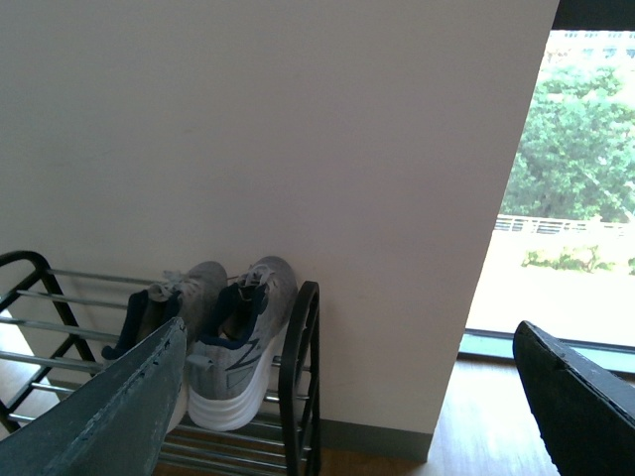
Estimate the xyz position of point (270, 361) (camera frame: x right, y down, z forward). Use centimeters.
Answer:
(-5.8, 14.5, 48.1)

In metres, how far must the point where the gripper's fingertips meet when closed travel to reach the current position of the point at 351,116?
0.41

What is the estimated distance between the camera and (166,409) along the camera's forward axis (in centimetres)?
8.8

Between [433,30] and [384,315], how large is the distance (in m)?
0.41

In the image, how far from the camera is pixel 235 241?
1.967ft

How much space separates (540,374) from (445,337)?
0.60 m

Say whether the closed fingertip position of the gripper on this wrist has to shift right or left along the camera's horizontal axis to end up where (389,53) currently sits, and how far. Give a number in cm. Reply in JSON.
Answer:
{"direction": "right", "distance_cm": 7.1}

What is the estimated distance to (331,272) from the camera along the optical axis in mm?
605

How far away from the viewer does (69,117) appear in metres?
0.53

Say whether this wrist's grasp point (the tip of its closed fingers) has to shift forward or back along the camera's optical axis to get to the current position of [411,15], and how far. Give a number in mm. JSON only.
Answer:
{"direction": "forward", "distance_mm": 308}

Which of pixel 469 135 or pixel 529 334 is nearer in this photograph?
pixel 529 334

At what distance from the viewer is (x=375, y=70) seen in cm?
44.3

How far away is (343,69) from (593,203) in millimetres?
914

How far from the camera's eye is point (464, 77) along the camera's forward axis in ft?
1.42

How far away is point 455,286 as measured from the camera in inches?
23.30

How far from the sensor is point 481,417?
98.5 centimetres

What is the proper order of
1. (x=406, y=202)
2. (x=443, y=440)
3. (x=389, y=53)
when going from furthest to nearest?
(x=443, y=440), (x=406, y=202), (x=389, y=53)

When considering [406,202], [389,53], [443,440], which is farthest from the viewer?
[443,440]

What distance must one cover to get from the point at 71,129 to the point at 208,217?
22.1 cm

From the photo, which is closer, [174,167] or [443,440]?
[174,167]

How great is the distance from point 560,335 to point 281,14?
4.213 ft

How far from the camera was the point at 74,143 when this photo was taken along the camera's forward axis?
1.818 feet

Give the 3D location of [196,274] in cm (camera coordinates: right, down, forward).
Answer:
(-14.8, 3.9, 48.5)

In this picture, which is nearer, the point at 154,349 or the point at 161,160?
the point at 154,349

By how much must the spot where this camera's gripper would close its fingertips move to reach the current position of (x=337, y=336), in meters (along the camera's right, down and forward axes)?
(0.027, 0.140, 0.580)

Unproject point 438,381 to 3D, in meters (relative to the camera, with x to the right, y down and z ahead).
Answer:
(0.218, 0.252, 0.713)

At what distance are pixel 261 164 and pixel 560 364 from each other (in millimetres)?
479
